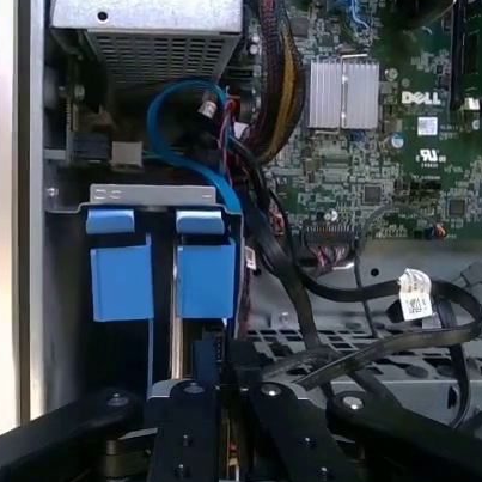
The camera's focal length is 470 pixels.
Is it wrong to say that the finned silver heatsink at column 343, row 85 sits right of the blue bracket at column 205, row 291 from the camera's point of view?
No
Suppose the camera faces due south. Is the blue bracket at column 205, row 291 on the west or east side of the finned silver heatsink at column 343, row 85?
East
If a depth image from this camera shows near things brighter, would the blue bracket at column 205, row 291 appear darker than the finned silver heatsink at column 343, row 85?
No
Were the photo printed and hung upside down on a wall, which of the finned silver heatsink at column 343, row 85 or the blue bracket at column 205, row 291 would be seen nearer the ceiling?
The blue bracket
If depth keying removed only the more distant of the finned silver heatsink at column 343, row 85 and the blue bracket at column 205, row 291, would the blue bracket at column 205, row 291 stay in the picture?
Yes
